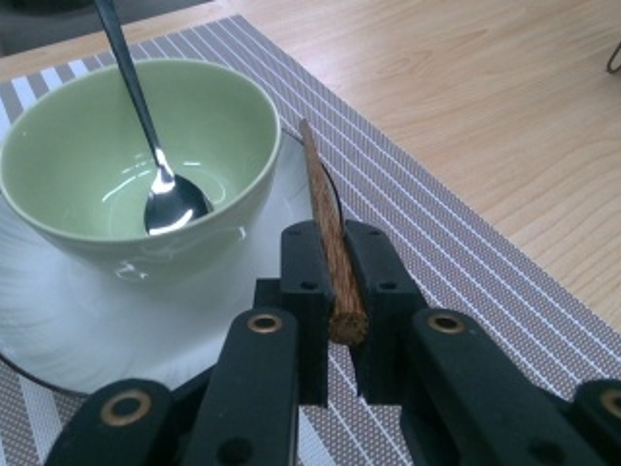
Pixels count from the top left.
<question>Using depth, how far is point 45,373 from the metal spoon at 175,206, in cm?</question>
<answer>That's roughly 8.9 cm.</answer>
<question>Point 330,35 — depth, in cm?</question>
<answer>Roughly 39.1 cm from the viewpoint.</answer>
<question>Camera distance of point 20,381, in cm?</question>
<answer>It's roughly 18.7 cm from the lens.</answer>
<question>Pick the nearer of the pale green bowl at 70,146 and point 497,253.</question>
<answer>Closer: the pale green bowl at 70,146</answer>
<question>distance point 53,294 and the white plate at 30,311
Give it in cm.</question>
<answer>~1.4 cm</answer>
